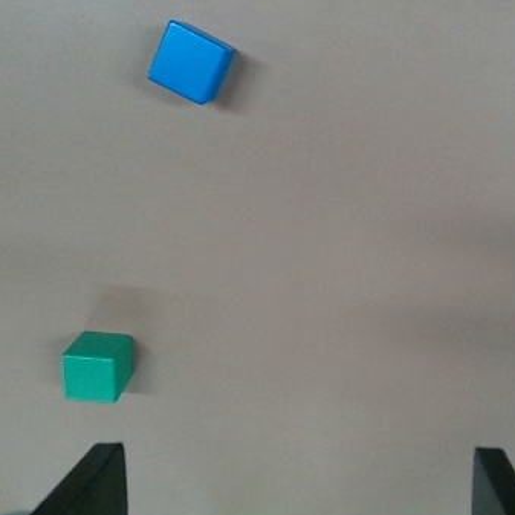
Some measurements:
<question>Determine the lateral and vertical displacement of the end effector required to align it with the blue block at (190, 64) in the tool frame. No need to be exact.</question>
<answer>Left by 108 mm and up by 167 mm</answer>
<question>gripper pushed 200 mm where it points... still short of the blue block at (190, 64)? (yes/no)</question>
<answer>Yes</answer>
